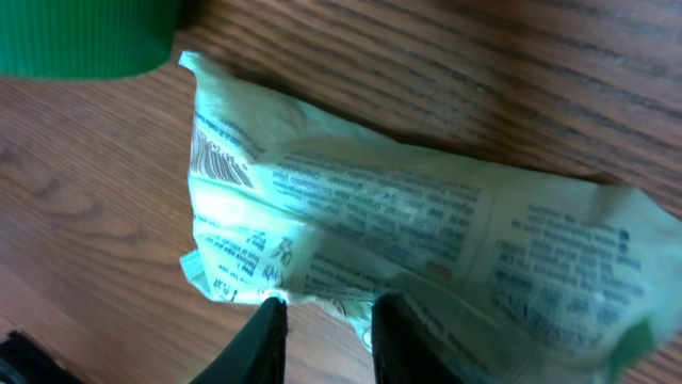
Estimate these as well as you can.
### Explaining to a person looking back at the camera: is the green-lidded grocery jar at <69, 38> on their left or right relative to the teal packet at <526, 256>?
Right

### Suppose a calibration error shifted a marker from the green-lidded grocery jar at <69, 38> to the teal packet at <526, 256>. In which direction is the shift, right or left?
Right

